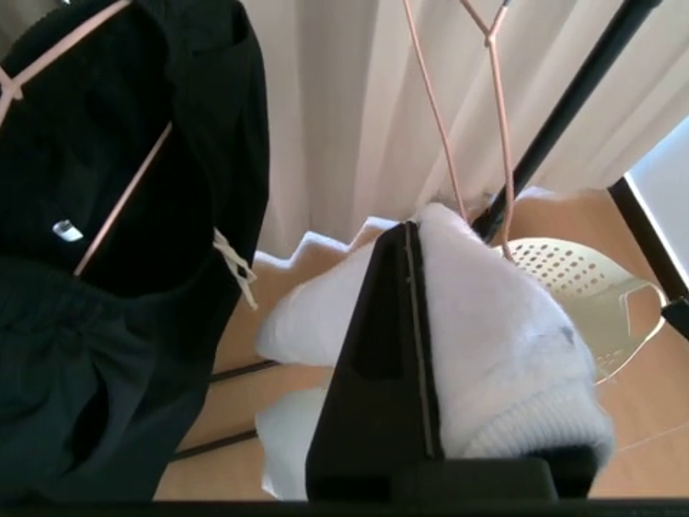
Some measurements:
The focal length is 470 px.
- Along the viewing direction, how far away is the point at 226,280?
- It's 516 millimeters away.
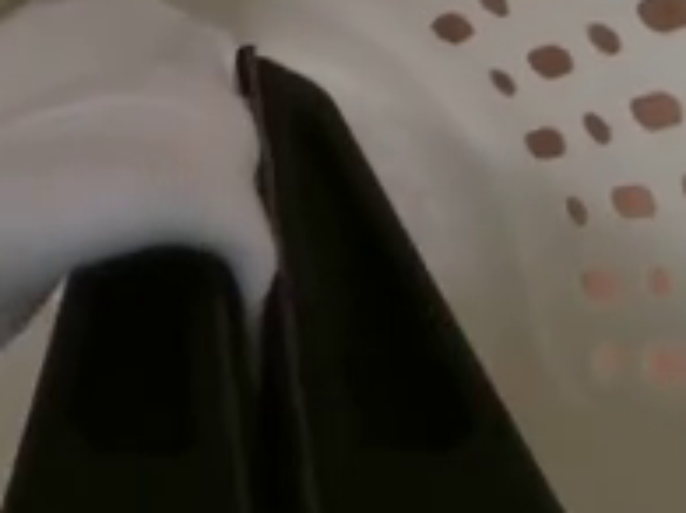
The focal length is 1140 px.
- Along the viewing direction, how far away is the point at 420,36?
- It's 500 millimeters away.
